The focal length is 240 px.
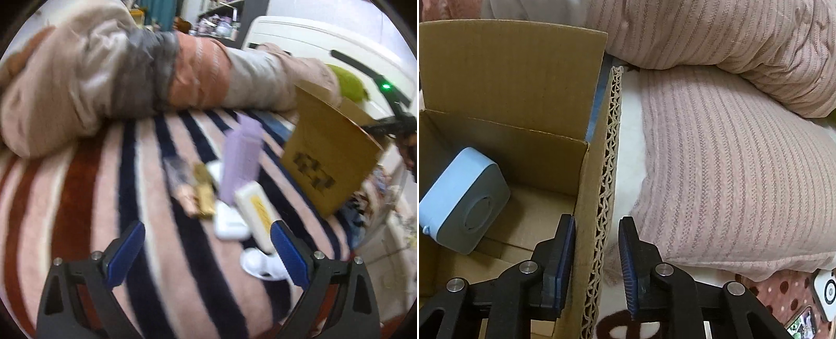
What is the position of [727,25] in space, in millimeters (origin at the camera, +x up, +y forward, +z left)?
(159, 220, -119)

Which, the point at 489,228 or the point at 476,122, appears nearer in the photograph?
the point at 476,122

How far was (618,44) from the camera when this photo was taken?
0.271 metres

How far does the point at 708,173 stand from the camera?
0.677ft

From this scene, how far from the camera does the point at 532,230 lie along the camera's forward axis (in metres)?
0.201

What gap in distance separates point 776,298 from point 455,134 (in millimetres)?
406

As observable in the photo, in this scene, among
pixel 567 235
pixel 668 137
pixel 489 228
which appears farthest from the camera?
pixel 668 137

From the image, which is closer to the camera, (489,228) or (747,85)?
(489,228)

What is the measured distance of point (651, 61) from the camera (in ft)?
0.973

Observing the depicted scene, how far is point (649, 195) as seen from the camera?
232 millimetres

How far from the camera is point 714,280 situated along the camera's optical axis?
23.0 centimetres

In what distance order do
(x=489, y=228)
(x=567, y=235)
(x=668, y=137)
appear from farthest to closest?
(x=668, y=137)
(x=489, y=228)
(x=567, y=235)

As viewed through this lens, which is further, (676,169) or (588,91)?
(676,169)

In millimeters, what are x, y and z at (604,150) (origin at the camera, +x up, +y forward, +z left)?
(8, 105, 10)

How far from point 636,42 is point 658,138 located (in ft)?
0.402

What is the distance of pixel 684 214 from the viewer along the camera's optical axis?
0.195 meters

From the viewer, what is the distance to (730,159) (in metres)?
0.211

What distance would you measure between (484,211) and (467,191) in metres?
0.037

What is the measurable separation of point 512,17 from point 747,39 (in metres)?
0.281

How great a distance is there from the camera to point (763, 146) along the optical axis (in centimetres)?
22.0

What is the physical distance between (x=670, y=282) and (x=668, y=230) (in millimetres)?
120

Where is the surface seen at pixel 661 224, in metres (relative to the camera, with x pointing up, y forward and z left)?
(-0.046, 0.199, -0.030)
